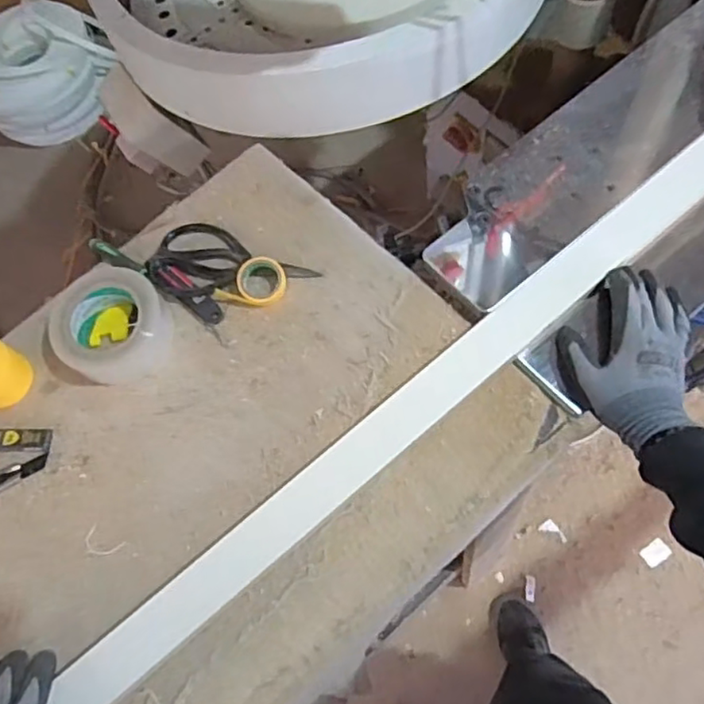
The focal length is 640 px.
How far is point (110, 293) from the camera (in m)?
0.668
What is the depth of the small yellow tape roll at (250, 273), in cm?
70.5
